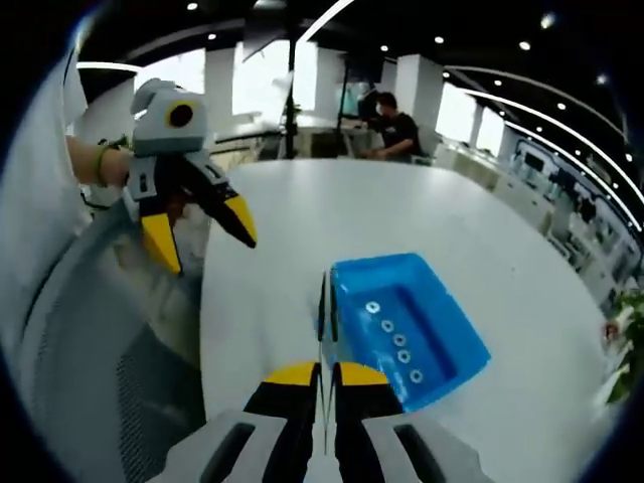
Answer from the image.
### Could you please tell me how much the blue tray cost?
Can't tell from the photo

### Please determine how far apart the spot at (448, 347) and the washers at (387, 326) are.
7.9 centimetres

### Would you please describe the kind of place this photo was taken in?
It looks like a large, open indoor workspace with a dark ceiling and bright strip lights.

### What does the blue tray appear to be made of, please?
Plastic, it seems

